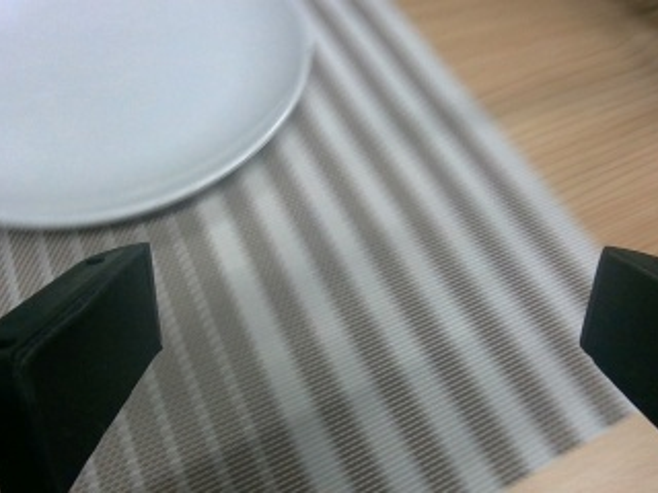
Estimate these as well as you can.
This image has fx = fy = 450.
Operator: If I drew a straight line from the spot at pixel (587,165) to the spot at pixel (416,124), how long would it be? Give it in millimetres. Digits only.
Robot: 85
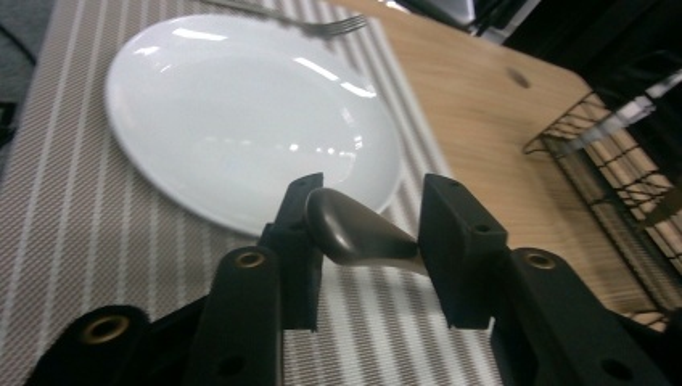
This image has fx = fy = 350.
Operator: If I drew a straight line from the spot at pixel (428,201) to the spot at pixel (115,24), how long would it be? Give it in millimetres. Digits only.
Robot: 269
